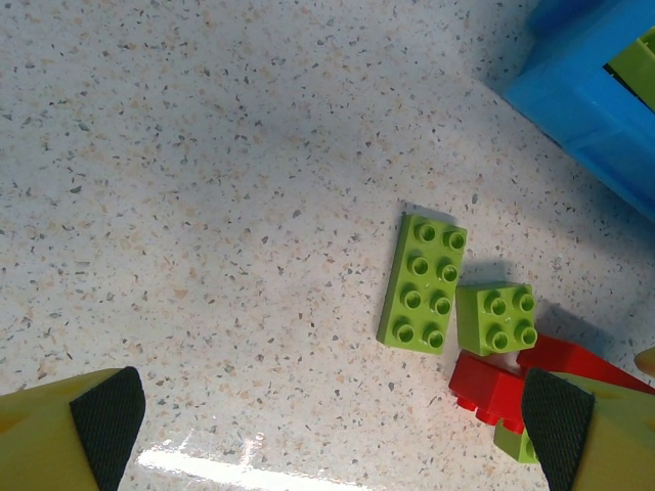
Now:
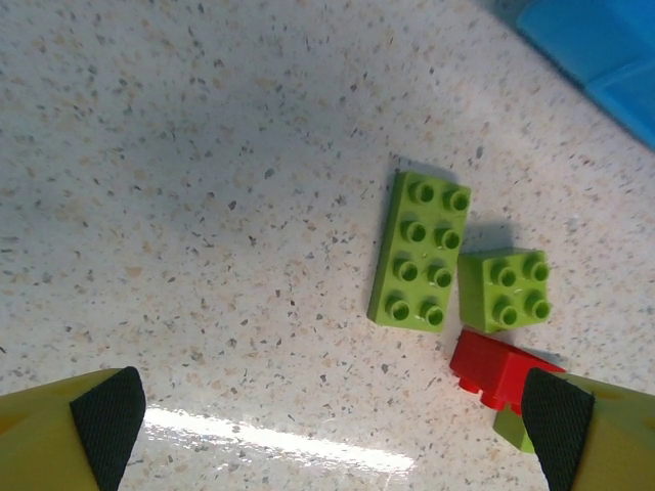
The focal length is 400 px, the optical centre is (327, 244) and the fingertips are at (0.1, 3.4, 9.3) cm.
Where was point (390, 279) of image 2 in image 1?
[397, 305]
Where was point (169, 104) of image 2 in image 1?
[217, 156]
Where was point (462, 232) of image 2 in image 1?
[459, 267]
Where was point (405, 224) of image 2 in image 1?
[411, 259]
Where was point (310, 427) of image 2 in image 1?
[324, 437]
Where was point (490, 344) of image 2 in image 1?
[484, 366]
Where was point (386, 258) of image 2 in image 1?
[394, 287]
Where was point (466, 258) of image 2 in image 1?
[463, 289]
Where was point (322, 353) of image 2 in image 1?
[337, 370]
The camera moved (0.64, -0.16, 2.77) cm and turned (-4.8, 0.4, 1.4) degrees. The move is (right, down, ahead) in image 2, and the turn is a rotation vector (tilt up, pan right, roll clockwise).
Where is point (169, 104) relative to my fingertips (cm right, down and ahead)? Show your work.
In image 1: (217, 156)
Lens distortion: small
Without the rotation = (217, 156) rotated by (4.8, -0.4, -1.4) degrees = (209, 123)
Shift in x = 209 - 169 = 40 px
Pixels from centre = 209 - 327 = -118 px
Depth = (focal length * move right - pixels from centre * move ahead) / shift = (400 * 0.64 - (-118) * 2.77) / 40 = (256 - (-326.86)) / 40 = 582.86 / 40 = 14.6 cm
Right of the camera = (x - centre x) * depth / focal length = (169 - 327) * 14.6 / 400 = -5.8 cm
Down from the camera = (y - centre y) * depth / focal length = (104 - 244) * 14.6 / 400 = -5.1 cm
From the fingertips = (right, down, depth) - fingertips = (-5.8, -5.1, 14.6) - (0.1, 3.4, 9.3) = (-5.9, -8.5, 5.3) cm
Is that point where the fingertips would close? no
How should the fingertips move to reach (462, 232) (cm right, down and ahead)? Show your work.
In image 1: (459, 267)
Lens distortion: small
Without the rotation = (459, 267) rotated by (4.8, -0.4, -1.4) degrees = (456, 230)
Shift in x = 456 - 462 = -6 px, too small to triangulate
Depth: about 16.8 cm
Right of the camera = (x - centre x) * depth / focal length = (462 - 327) * 16.8 / 400 = 5.7 cm
Down from the camera = (y - centre y) * depth / focal length = (232 - 244) * 16.8 / 400 = -0.5 cm
From the fingertips = (right, down, depth) - fingertips = (5.7, -0.5, 16.8) - (0.1, 3.4, 9.3) = (5.6, -3.9, 7.5) cm
Is that point where the fingertips would close? no
